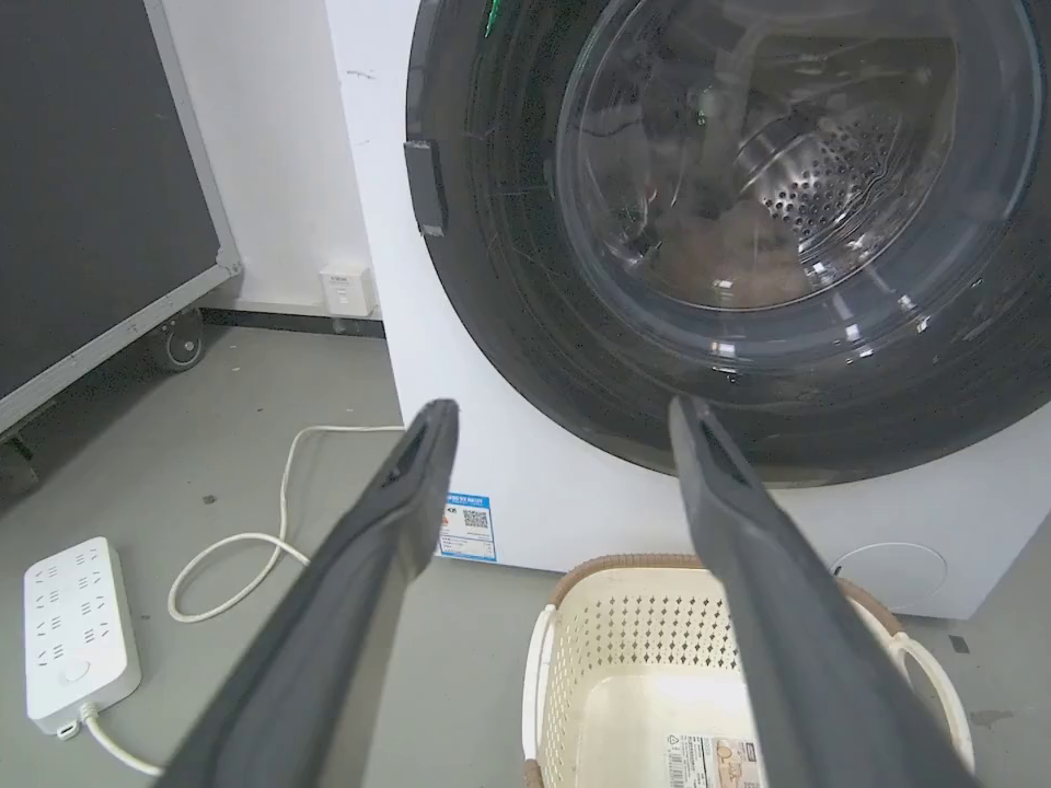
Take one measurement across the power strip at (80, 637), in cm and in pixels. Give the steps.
Actual span ≈ 11.5 cm
Endpoints: (25, 648), (130, 628)
Apparent span = √((130 - 25)² + (648 - 628)²) = 107 px
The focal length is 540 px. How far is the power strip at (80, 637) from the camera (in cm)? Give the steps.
Distance from the camera = focal length × actual span / apparent span = 540 × 11.5 / 107 = 58.0 cm
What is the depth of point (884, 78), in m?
0.340
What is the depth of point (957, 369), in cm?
36.4
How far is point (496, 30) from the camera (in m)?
0.317
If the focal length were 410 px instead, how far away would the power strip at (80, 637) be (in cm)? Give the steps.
Distance from the camera = focal length × actual span / apparent span = 410 × 11.5 / 107 = 44.1 cm
